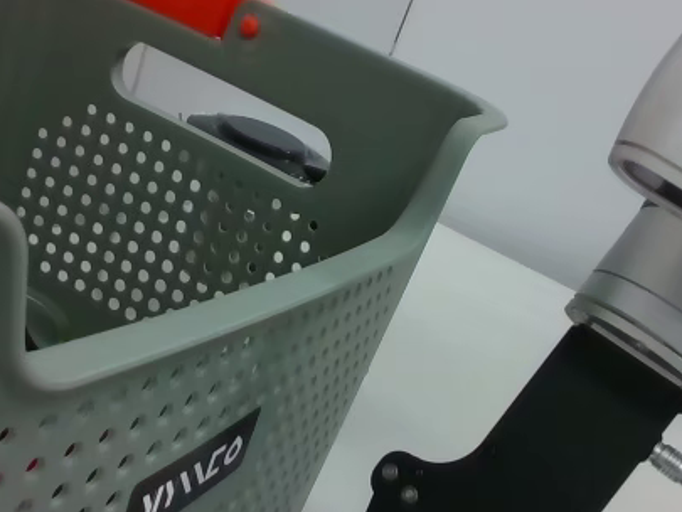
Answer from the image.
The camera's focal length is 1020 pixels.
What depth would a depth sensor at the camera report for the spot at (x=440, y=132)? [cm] 39.4 cm
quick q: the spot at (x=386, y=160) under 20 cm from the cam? no
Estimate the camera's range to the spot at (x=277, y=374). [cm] 27.6 cm
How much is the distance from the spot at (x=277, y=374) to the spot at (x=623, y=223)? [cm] 70.8 cm
